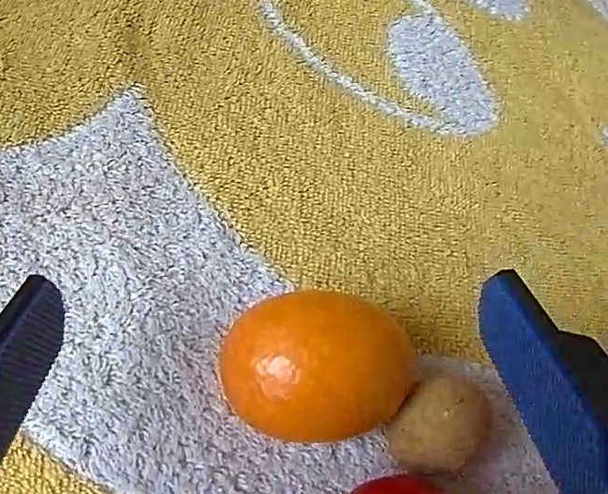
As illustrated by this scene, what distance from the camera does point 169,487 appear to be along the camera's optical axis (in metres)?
0.132

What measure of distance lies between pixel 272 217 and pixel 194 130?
0.038m

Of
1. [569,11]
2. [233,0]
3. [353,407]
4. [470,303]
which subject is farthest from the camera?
[569,11]

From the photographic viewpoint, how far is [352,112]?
0.190m

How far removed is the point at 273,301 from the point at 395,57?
0.385ft

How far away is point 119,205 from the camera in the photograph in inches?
6.23

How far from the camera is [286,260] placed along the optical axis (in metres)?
0.163

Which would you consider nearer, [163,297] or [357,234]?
[163,297]

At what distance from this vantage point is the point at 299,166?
0.177m

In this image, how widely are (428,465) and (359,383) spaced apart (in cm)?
3.1

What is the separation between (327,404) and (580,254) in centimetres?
11.5

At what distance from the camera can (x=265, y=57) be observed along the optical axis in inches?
7.51

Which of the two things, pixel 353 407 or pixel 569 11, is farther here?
pixel 569 11

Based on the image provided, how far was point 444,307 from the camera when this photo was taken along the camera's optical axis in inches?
6.60

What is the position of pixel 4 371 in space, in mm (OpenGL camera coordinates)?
(-50, -24, -87)

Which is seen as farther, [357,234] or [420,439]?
[357,234]

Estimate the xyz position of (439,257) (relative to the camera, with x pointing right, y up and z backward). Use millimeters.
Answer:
(42, -4, -174)

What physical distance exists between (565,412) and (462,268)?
0.094 m

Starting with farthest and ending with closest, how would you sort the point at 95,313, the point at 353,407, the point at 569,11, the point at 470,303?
the point at 569,11
the point at 470,303
the point at 95,313
the point at 353,407

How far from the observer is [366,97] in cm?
19.3

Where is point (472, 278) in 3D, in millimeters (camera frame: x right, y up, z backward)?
(52, -11, -173)

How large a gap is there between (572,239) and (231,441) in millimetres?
132

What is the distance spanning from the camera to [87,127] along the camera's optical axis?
16.6 centimetres
